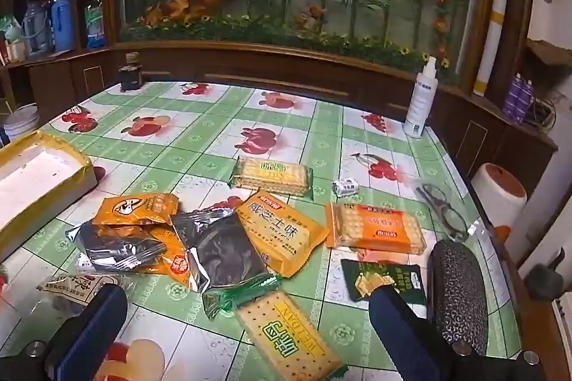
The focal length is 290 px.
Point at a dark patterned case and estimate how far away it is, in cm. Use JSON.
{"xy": [456, 283], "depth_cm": 21.5}
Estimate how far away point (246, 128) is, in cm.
49.9
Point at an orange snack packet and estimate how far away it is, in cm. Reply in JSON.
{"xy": [353, 225], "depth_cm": 30.1}
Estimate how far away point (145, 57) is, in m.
1.29
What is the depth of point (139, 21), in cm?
125.3
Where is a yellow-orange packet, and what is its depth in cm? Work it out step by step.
Location: (282, 234)
Edges: (243, 202), (308, 256)
Span in the image = sqrt((308 - 243)**2 + (256 - 202)**2) = 85 px
Real span ~ 9.0 cm
Distance = focal length * real span / span in the image = 290 * 9.0 / 85 = 30.7 cm
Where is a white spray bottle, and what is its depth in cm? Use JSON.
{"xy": [424, 88], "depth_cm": 45.8}
